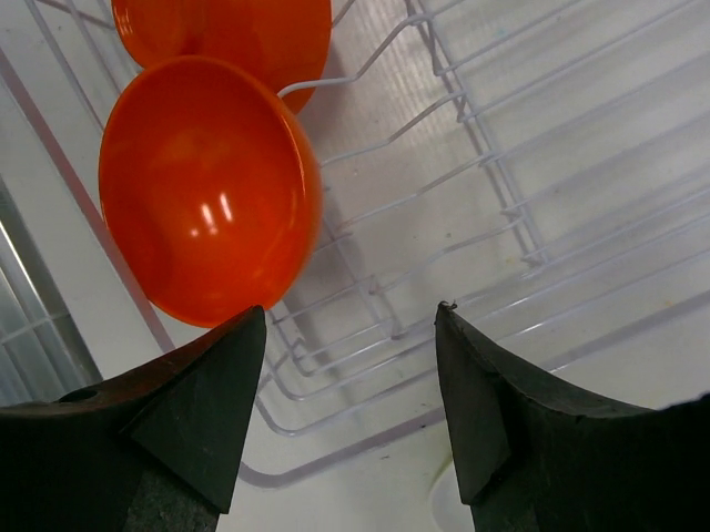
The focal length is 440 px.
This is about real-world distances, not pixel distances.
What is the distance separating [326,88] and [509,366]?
0.785 ft

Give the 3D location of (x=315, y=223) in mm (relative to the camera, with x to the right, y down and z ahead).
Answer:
(-20, -16, 177)

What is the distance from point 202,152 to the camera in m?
0.201

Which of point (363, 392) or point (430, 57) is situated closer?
point (430, 57)

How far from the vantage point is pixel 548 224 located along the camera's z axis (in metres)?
0.286

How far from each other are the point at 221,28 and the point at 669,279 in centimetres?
30.3

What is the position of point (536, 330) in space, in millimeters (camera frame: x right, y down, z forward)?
(118, 46, 298)

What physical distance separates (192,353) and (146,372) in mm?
13

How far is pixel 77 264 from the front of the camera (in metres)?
0.317

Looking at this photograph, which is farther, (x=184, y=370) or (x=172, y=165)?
(x=172, y=165)

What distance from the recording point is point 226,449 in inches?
4.29

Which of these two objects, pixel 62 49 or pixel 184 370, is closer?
pixel 184 370

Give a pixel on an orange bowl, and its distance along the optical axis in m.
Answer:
(205,188), 0.205 m

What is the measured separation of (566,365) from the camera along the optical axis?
30.0 centimetres

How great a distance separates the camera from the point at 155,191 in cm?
20.8

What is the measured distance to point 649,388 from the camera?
29.8cm

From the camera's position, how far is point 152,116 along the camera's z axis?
0.634 ft

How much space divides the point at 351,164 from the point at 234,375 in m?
0.200
